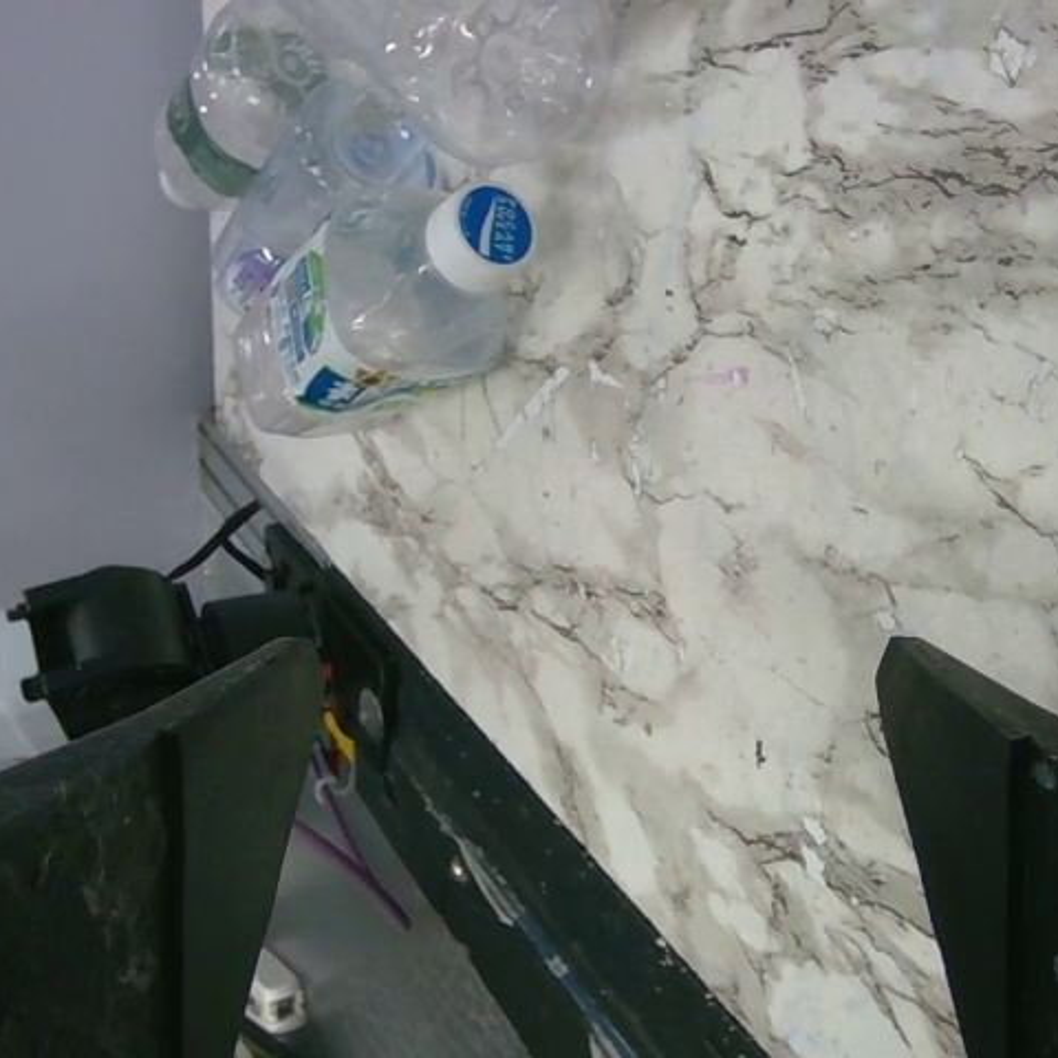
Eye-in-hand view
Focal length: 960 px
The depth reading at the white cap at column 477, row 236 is 286 mm.
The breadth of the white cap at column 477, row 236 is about 33 mm.
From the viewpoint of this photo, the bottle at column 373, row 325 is 316 mm away.
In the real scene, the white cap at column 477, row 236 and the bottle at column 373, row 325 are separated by 53 mm, point to point.
